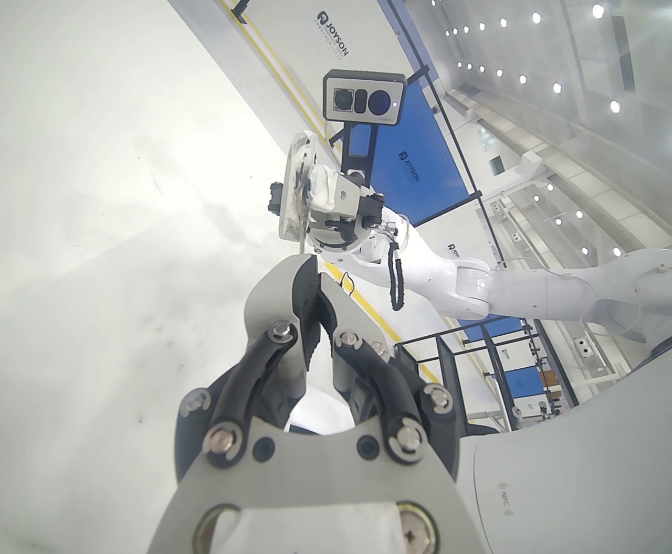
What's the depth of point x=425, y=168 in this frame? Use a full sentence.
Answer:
Seen from the camera, point x=425, y=168 lies at a depth of 288 cm.
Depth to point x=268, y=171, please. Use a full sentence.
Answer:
The camera is separated from point x=268, y=171 by 50 cm.
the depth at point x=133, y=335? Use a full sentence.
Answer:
In camera coordinates, point x=133, y=335 has a depth of 22 cm.
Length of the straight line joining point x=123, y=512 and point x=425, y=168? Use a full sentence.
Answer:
The Euclidean distance from point x=123, y=512 to point x=425, y=168 measures 333 cm.
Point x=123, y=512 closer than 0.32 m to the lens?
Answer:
yes
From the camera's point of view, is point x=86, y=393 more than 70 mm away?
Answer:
yes
